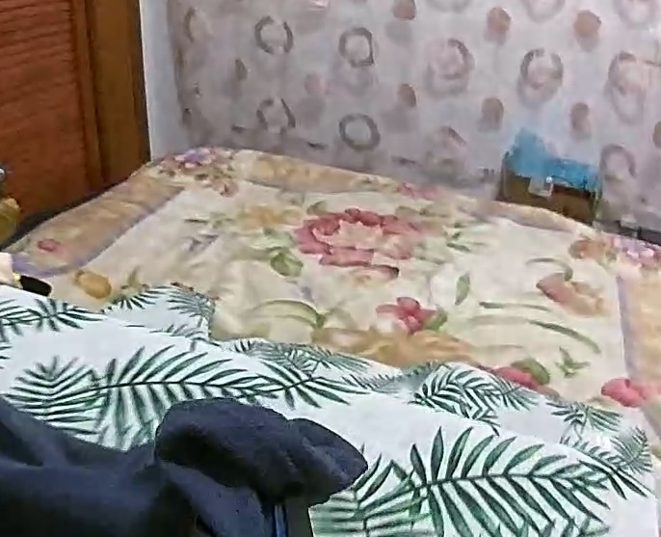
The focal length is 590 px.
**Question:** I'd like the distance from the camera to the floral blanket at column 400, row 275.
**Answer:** Estimated at 1032 mm.

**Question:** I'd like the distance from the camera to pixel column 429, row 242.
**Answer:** Estimated at 1161 mm.

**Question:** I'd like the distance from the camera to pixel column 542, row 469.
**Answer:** Estimated at 284 mm.

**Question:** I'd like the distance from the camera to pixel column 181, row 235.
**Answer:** Estimated at 1111 mm.

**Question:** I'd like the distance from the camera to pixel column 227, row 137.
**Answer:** Estimated at 2287 mm.

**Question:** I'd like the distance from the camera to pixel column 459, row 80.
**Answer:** Estimated at 1927 mm.

